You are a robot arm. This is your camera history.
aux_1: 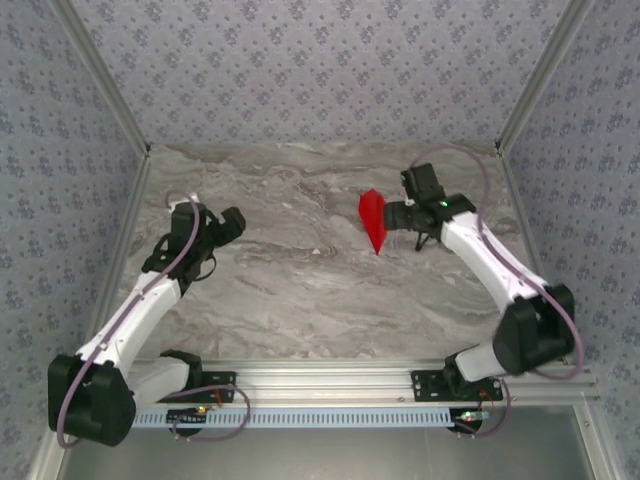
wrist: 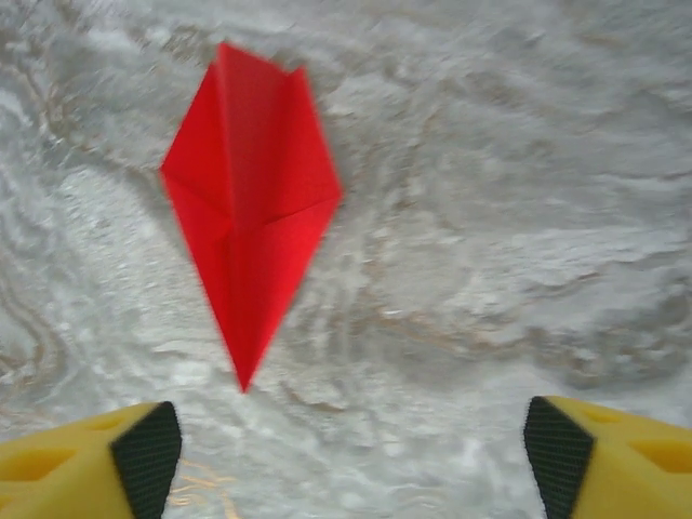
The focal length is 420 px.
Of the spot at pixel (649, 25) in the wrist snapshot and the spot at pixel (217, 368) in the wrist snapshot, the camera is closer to the spot at pixel (217, 368) in the wrist snapshot.
